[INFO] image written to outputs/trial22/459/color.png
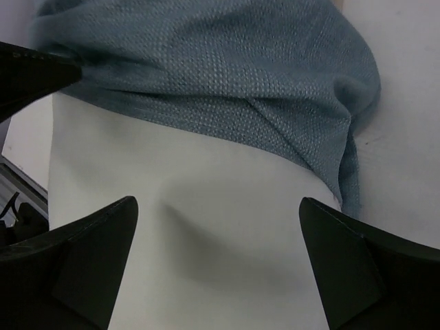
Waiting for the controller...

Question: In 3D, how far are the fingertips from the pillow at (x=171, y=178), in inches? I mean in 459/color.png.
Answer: Around 1.5 inches

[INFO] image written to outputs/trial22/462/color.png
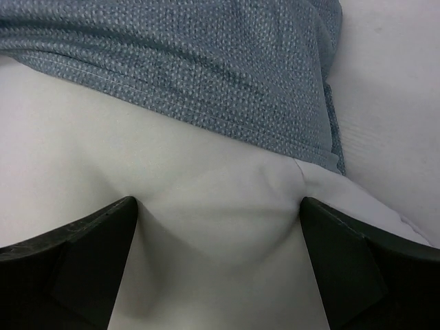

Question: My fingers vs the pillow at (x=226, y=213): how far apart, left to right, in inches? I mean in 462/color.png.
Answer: Right: 0.3 inches

